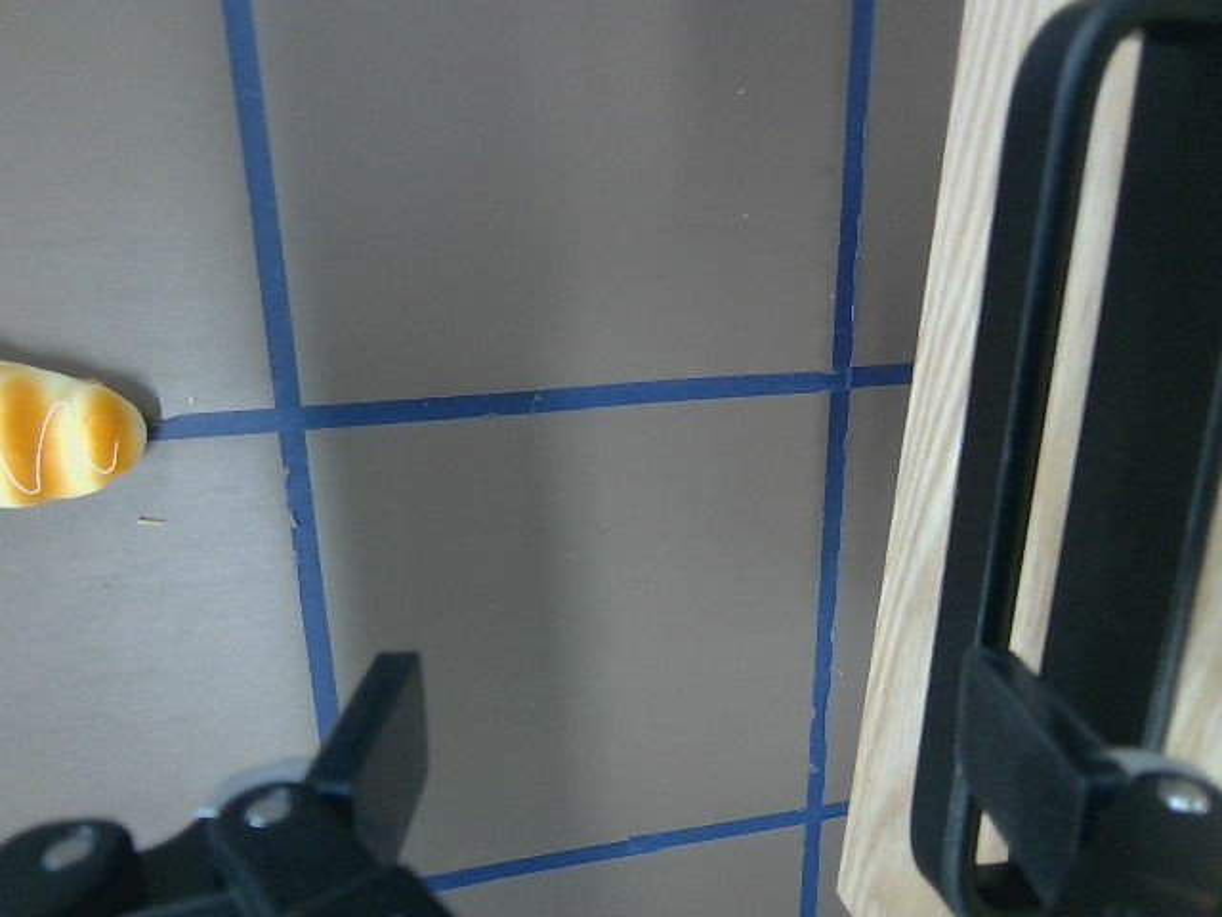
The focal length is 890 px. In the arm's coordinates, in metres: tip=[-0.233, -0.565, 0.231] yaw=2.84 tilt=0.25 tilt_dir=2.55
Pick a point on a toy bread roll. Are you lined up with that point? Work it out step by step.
Toy bread roll: at (69, 434)
Where the gripper would land: (534, 402)
Gap right in the picture ≈ -0.168 m
Gap up in the picture ≈ 0.006 m, ignoring height (the point only appears below the landing spot because of the viewpoint)
Picture right, in the arm's axes = (cos(yaw), sin(yaw)) = (cos(2.84), sin(2.84)) = (-0.955, 0.297)
Picture up, in the arm's axes = (-sin(yaw), cos(yaw)) = (-0.297, -0.955)
Move = gap right × picture right + gap up × picture up = -0.168 × (-0.955, 0.297) + 0.006 × (-0.297, -0.955) = (0.159, -0.056) m
Target = tip + move = (-0.233, -0.565) + (0.159, -0.056) = (-0.074, -0.621) m
Distance to move = √(0.159² + (-0.056)²) = 0.169 m
Lined up (within 0.02 m)? 0.169 ≥ 0.02, so no
